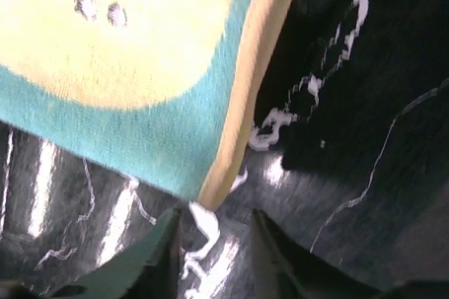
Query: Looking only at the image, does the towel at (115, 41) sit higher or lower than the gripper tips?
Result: higher
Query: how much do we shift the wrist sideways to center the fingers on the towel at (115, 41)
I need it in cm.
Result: 4 centimeters left
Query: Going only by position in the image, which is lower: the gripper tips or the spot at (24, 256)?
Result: the spot at (24, 256)
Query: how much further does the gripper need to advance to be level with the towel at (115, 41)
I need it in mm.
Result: 50 millimeters
